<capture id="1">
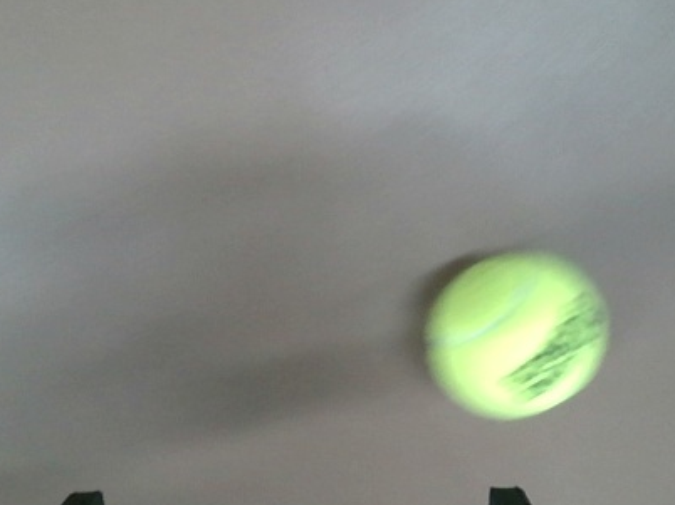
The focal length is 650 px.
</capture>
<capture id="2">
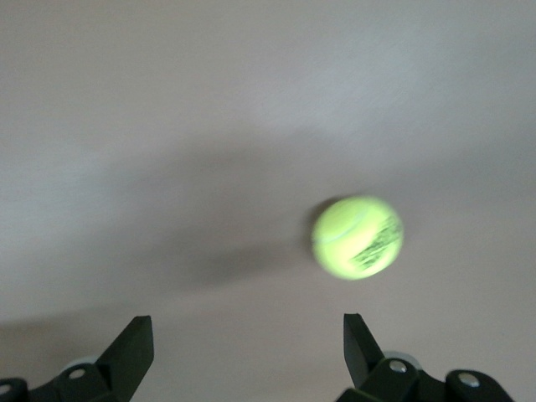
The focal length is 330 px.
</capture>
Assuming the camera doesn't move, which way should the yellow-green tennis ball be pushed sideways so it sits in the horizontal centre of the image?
left
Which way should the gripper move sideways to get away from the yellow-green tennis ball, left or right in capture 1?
left
